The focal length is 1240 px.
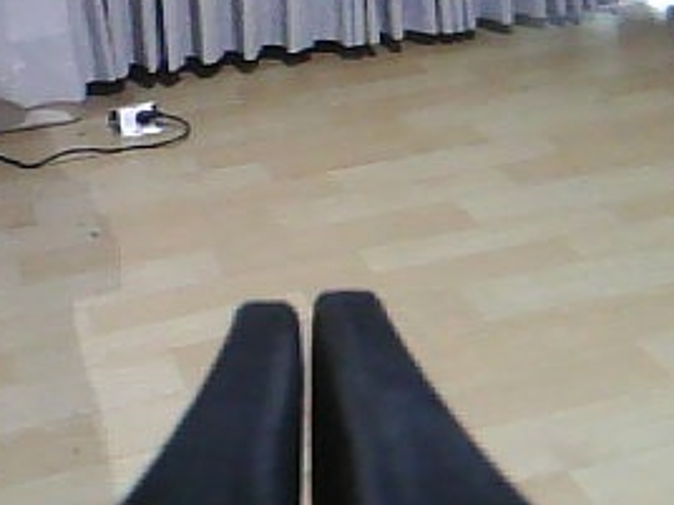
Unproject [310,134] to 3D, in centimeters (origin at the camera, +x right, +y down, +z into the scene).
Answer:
(-5.2, -23.7, 251.5)

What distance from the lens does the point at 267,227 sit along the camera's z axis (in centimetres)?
214.0

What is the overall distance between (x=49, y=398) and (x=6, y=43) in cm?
101.5

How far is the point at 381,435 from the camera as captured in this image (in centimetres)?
7.4

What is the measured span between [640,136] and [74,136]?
1.128 meters

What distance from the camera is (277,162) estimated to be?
94.02 inches

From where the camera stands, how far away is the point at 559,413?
1636 mm

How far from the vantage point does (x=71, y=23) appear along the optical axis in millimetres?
2580

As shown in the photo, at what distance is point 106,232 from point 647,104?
1137mm

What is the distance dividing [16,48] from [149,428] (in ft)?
3.721

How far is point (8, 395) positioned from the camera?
172.5cm

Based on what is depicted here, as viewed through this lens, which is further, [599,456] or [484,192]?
[484,192]

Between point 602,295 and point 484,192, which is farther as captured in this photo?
point 484,192

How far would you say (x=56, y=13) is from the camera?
2543 millimetres

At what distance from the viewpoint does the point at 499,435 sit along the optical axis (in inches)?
62.81

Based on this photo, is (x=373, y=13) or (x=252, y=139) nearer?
(x=252, y=139)

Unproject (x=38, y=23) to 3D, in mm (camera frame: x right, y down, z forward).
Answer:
(-615, -469, 2526)

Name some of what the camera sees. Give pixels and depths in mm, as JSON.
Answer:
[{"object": "power strip", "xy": [132, 119], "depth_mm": 2544}]
